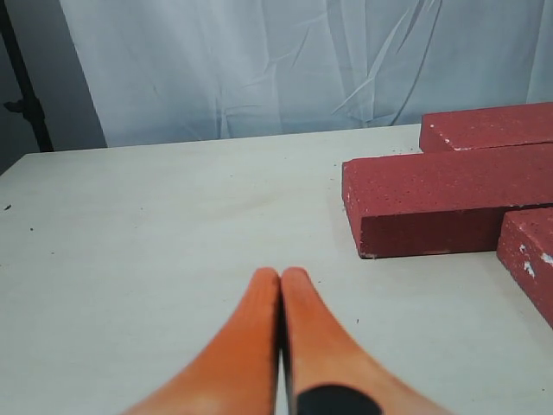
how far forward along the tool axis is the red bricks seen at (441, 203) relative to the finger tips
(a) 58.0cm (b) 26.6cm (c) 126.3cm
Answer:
b
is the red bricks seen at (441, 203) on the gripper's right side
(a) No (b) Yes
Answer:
b
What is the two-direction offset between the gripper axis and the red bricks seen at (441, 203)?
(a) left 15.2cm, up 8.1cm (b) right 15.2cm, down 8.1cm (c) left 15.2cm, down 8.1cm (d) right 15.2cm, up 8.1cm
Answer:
b
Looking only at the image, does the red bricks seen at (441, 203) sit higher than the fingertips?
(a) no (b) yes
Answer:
b
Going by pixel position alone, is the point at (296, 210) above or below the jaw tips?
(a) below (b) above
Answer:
b
